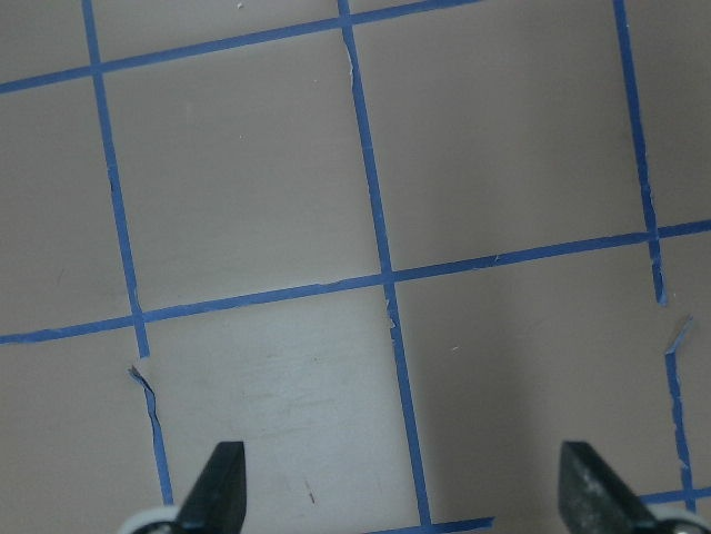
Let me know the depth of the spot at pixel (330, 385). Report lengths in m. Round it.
0.48m

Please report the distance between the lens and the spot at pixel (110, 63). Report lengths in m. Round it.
0.48m

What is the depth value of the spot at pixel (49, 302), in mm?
493mm

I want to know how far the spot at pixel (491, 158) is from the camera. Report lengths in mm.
468mm

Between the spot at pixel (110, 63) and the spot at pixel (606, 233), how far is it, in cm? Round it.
49cm

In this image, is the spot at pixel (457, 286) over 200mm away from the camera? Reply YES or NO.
YES

